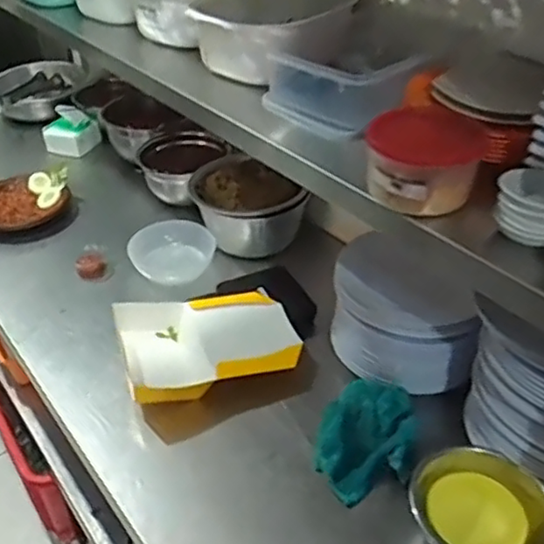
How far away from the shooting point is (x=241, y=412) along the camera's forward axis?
37.03 inches

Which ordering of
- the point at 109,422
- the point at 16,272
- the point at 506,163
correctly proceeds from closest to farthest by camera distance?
the point at 506,163 < the point at 109,422 < the point at 16,272

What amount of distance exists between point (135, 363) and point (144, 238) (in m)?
0.31

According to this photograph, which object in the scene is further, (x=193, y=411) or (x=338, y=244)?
(x=338, y=244)

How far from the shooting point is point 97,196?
4.844ft

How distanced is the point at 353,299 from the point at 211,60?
407 mm

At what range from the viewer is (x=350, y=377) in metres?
0.99

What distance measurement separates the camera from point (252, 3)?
118.7 centimetres

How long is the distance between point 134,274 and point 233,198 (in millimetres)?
234

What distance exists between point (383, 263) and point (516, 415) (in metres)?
0.31

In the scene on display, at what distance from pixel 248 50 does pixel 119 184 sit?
2.394ft

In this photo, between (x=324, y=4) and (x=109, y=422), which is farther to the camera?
(x=324, y=4)

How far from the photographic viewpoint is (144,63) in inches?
40.79

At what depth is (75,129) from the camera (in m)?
1.59

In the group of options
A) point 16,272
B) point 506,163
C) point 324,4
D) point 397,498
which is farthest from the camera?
point 16,272

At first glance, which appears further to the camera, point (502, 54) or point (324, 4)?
point (324, 4)

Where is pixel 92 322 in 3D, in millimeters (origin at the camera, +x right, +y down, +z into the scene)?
(-305, 85, 1089)

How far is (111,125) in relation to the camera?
1478 mm

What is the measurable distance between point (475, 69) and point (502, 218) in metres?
0.46

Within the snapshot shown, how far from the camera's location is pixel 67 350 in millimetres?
1033

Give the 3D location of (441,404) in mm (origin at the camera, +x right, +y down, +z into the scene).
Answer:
(236, 185, 946)

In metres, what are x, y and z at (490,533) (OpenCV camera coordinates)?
(0.240, 0.289, 0.758)

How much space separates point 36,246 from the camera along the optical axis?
1255 mm
